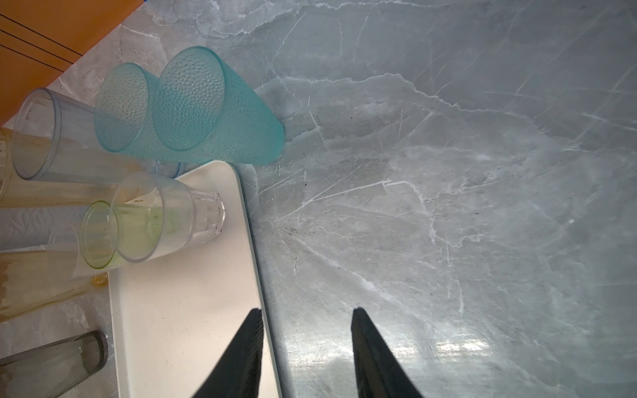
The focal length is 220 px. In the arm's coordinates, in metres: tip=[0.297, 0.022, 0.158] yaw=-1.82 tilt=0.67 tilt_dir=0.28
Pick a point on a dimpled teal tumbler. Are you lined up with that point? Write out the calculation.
Dimpled teal tumbler: pixel (213, 120)
Spot straight below the gripper: (361, 258)
Gap right in the image: about -0.090 m
Gap up in the image: about 0.107 m
Image right, in the arm's axes = (cos(yaw), sin(yaw)) = (cos(-1.82), sin(-1.82)) = (-0.247, -0.969)
Image up, in the arm's axes = (-sin(yaw), cos(yaw)) = (0.969, -0.247)
Move = gap right * image right + gap up * image up = -0.090 * (-0.247, -0.969) + 0.107 * (0.969, -0.247) = (0.126, 0.061) m
New position = tip + move = (0.297, 0.022) + (0.126, 0.061) = (0.423, 0.083) m
Distance to move = sqrt(0.126^2 + 0.061^2) = 0.140 m
Lined up (within 0.02 m)? 0.140 >= 0.02, so no
